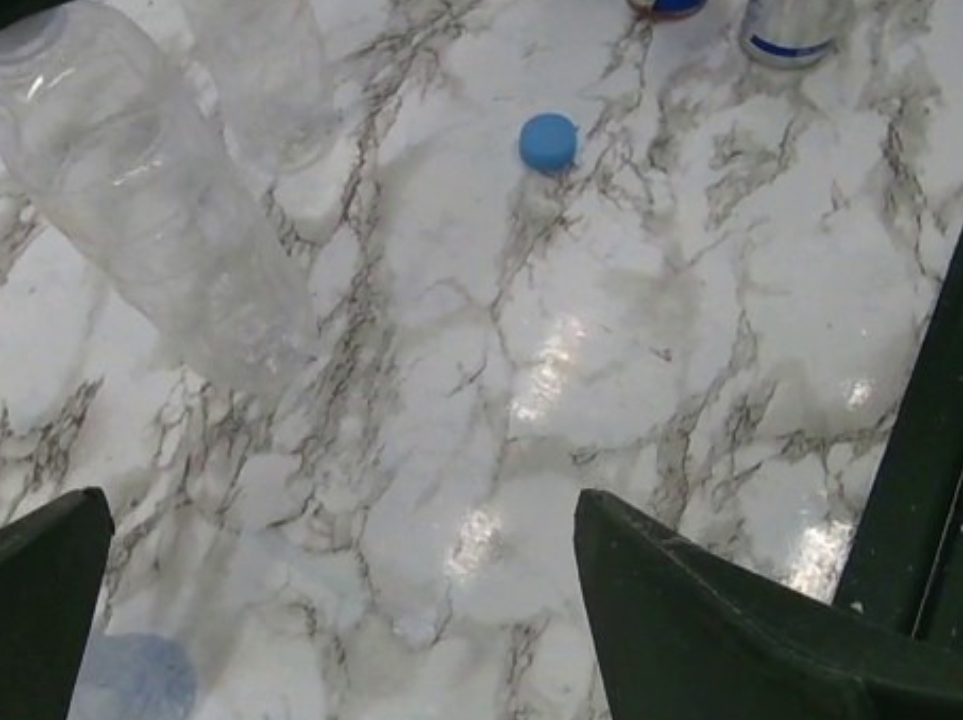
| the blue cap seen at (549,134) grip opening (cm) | 3.2 |
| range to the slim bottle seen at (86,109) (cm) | 24.6 |
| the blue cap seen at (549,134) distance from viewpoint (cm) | 47.0 |
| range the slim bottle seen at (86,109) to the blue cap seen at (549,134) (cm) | 29.8 |
